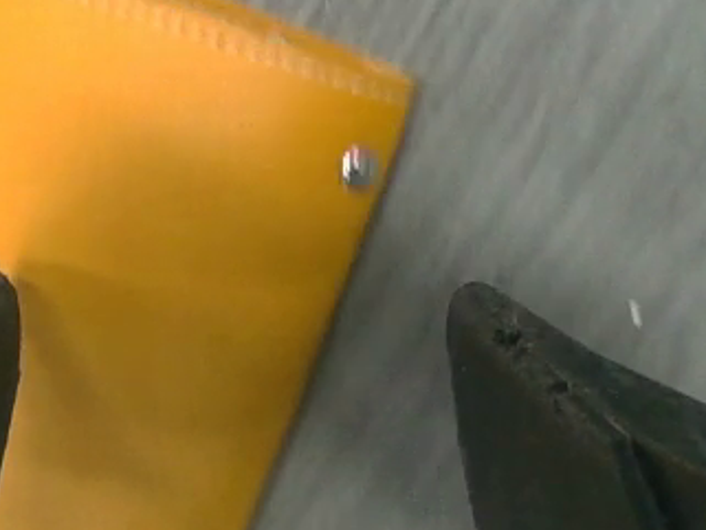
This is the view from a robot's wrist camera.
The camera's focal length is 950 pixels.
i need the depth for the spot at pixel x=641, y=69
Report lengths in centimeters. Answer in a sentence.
The z-distance from the camera to the spot at pixel x=641, y=69 is 14.6 centimeters.

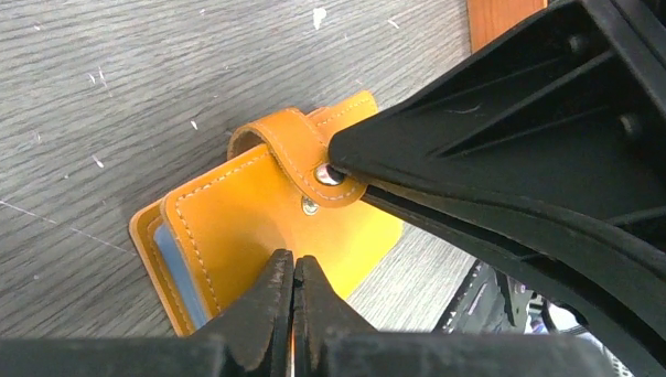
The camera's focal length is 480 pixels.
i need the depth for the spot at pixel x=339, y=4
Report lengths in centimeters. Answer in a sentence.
The z-distance from the camera to the spot at pixel x=339, y=4 is 21.4 centimeters.

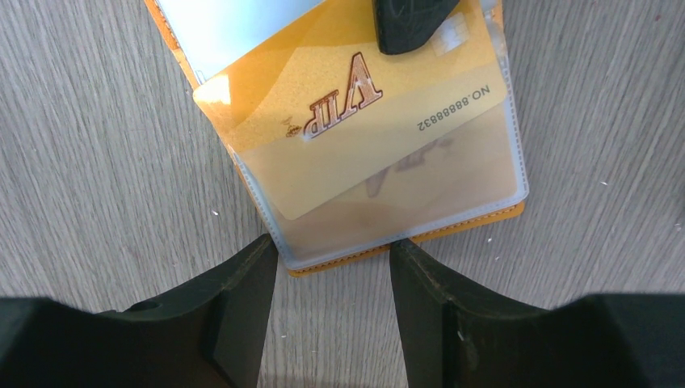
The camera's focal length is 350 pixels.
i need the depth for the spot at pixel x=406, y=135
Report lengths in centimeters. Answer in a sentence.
The z-distance from the camera to the spot at pixel x=406, y=135 is 11.1 centimeters.

